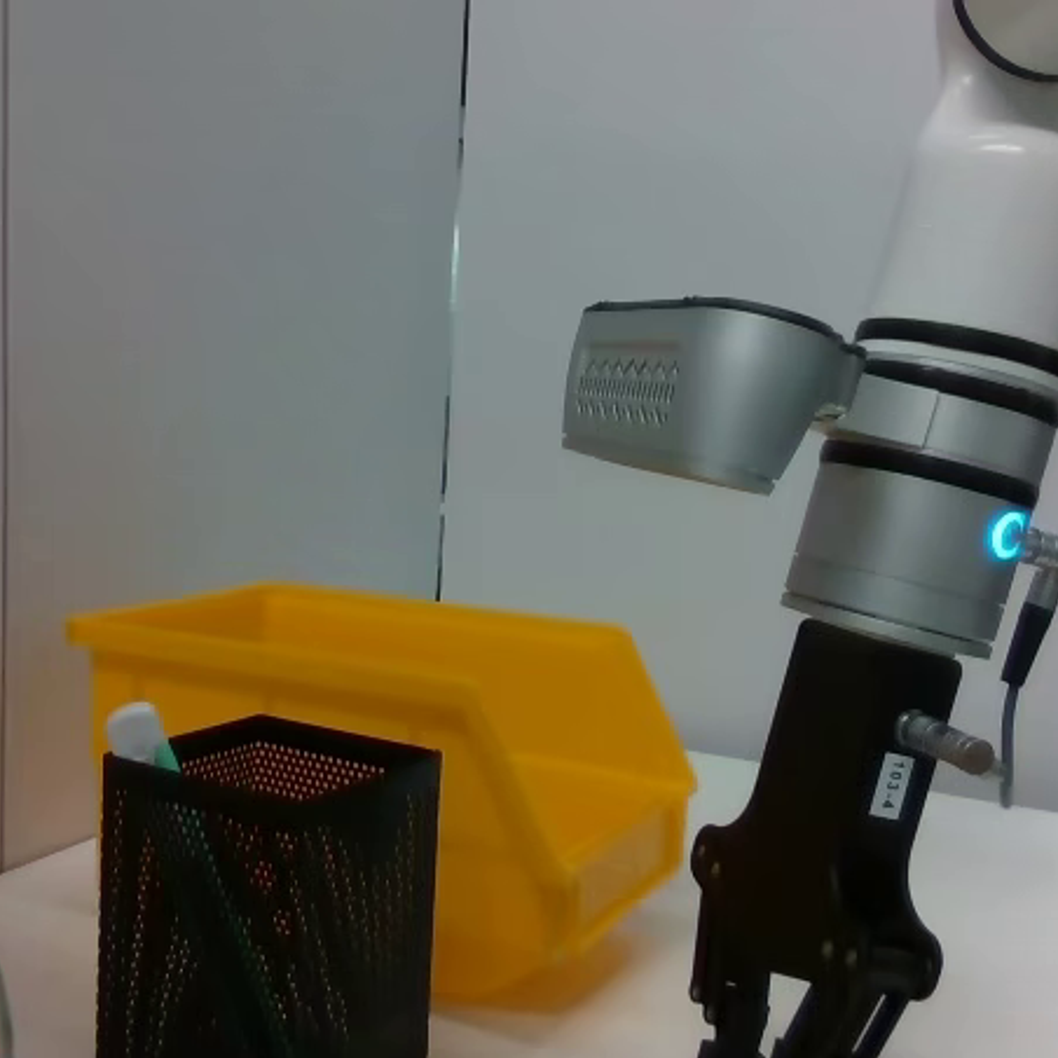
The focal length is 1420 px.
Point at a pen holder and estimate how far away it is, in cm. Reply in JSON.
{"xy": [270, 867], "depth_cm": 37.1}
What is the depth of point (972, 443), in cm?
34.2
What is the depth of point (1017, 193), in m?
0.34
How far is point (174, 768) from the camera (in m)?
0.41
